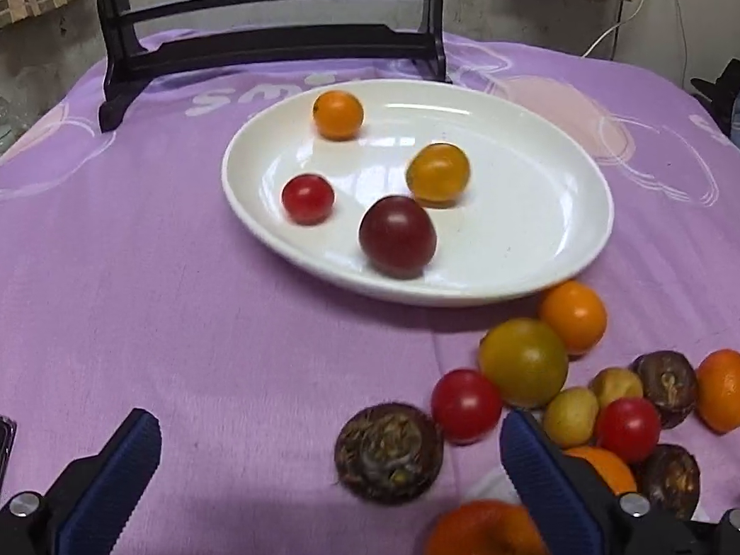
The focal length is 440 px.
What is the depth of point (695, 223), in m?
0.26
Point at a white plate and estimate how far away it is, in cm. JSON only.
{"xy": [534, 214], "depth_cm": 26.2}
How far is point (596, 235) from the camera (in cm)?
21.4
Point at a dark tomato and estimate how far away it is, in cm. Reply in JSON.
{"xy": [628, 428], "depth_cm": 13.6}
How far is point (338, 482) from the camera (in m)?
0.16
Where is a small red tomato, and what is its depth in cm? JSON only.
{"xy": [463, 403], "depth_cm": 16.0}
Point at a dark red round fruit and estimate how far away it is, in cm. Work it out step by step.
Position in the image: (396, 230)
Edge pixels: (370, 208), (426, 264)
Size in the image = sqrt((426 - 370)^2 + (264 - 208)^2) = 79 px
True size ≈ 3.9 cm
Distance = focal length * true size / size in the image = 440 * 3.9 / 79 = 21.7 cm
